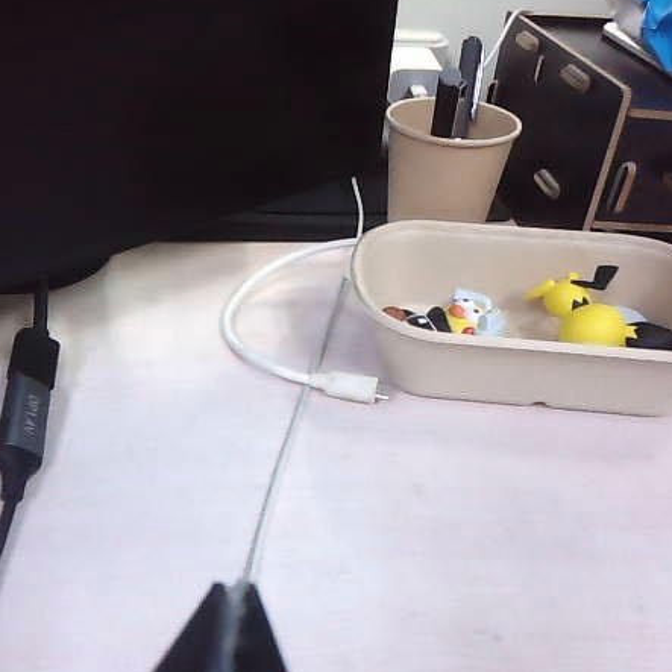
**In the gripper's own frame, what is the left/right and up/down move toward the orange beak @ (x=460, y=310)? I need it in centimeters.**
8.5 centimeters to the right; 7.8 centimeters down

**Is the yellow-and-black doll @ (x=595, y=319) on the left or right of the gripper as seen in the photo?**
right

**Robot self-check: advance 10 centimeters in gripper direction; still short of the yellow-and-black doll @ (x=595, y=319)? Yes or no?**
yes

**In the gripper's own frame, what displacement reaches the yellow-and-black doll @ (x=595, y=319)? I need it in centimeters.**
15.2 centimeters to the right; 8.2 centimeters down; 24.1 centimeters forward

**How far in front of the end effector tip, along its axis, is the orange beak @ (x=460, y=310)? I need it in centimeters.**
24.1 centimeters

